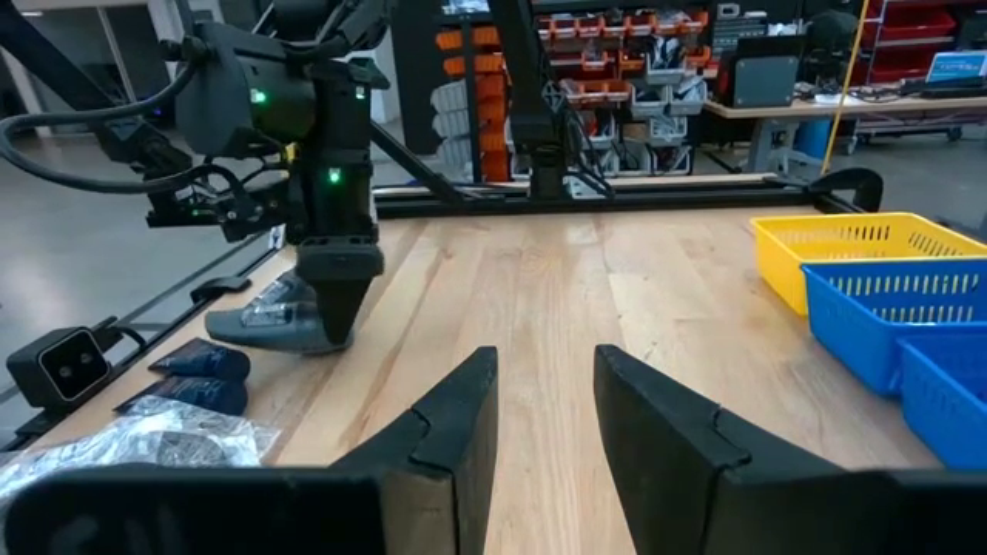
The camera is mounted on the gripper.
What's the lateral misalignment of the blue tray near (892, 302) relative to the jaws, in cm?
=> right: 30.2 cm
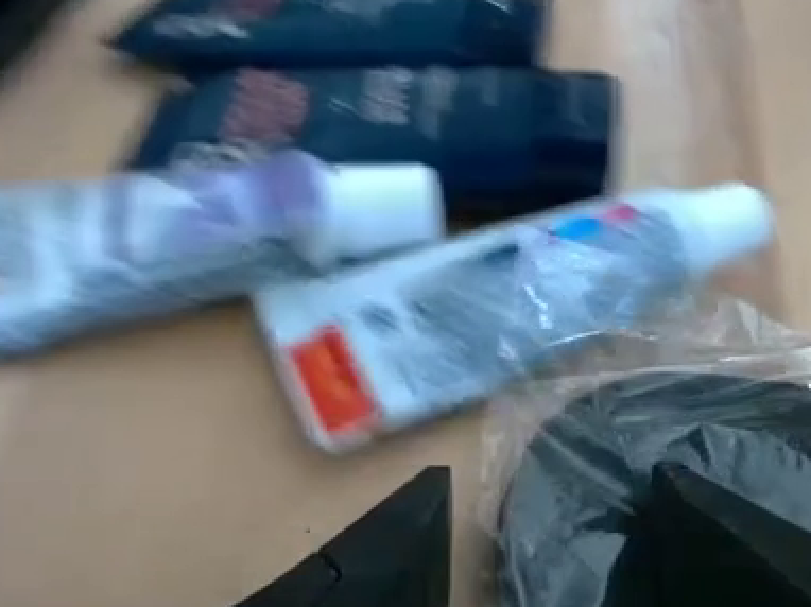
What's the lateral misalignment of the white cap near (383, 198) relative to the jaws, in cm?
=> left: 2.8 cm
